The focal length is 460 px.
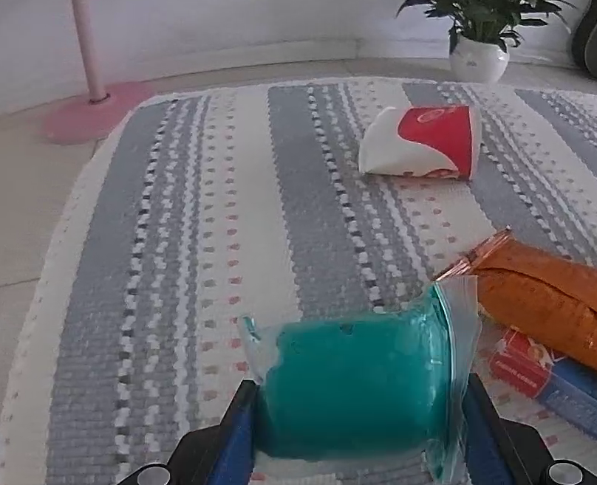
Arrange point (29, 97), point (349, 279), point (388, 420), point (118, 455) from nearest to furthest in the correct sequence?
1. point (388, 420)
2. point (118, 455)
3. point (349, 279)
4. point (29, 97)

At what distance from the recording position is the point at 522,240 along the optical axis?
0.795ft

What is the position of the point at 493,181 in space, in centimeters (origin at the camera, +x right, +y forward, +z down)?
(12.9, 28.5, -4.3)

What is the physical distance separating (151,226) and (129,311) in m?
0.061

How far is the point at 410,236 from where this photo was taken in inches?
9.60

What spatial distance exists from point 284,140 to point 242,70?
1.267 meters

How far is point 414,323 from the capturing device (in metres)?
0.106

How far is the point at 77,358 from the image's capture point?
18.8 cm

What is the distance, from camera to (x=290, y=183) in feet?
0.920

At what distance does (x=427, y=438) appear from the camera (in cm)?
9.8

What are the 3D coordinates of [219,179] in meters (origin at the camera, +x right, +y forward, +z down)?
(-0.051, 0.285, -0.040)

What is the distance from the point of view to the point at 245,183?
0.282m

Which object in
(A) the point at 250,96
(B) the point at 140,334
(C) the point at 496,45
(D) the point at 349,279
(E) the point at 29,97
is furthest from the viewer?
(E) the point at 29,97

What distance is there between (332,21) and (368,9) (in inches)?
5.14

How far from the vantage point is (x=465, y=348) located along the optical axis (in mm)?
107

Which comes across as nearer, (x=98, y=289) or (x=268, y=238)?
(x=98, y=289)

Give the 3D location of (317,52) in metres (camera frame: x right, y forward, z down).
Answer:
(0.050, 1.493, -0.665)

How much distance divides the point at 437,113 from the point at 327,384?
8.77 inches

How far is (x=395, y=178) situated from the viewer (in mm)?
284

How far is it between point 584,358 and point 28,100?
175.0 cm

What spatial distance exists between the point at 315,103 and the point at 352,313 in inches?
8.33

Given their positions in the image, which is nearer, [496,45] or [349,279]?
[349,279]

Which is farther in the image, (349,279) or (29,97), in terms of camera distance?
(29,97)
